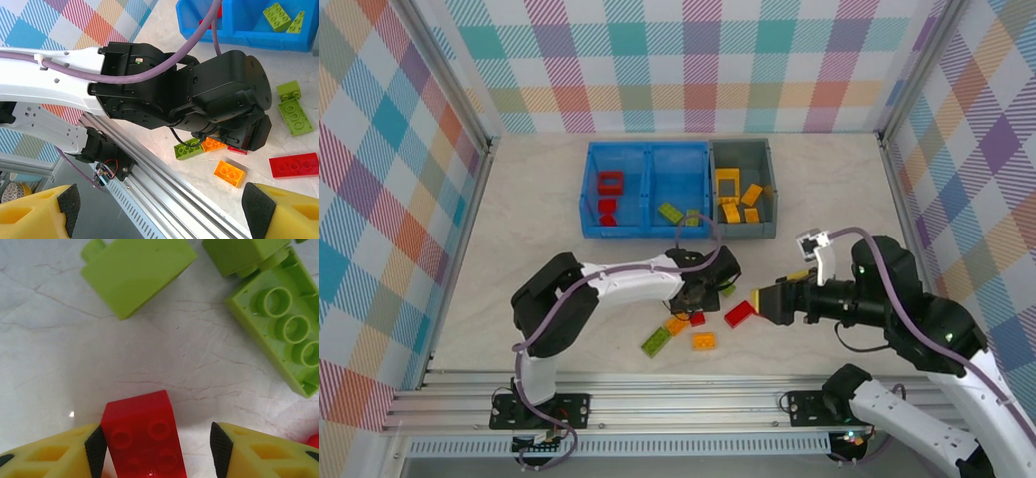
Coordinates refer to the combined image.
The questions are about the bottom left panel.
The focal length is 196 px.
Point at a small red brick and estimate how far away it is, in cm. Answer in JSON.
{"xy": [144, 435], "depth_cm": 8.4}
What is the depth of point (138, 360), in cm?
9.7
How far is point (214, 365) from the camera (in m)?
0.101
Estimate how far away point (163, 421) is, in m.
0.083
